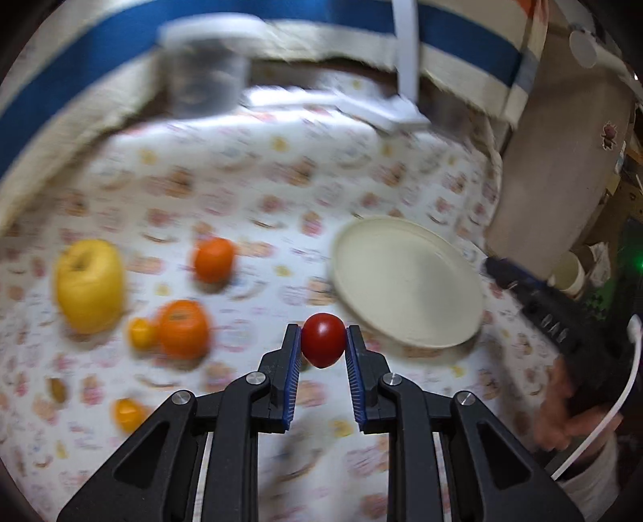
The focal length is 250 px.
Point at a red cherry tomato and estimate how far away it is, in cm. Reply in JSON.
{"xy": [323, 339], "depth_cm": 11.1}
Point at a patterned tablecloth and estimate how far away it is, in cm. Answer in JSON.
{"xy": [249, 192], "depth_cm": 25.3}
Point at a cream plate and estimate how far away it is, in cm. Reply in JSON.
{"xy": [406, 281], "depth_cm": 27.9}
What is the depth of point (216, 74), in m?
0.16
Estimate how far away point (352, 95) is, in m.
0.30
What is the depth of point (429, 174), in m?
0.32
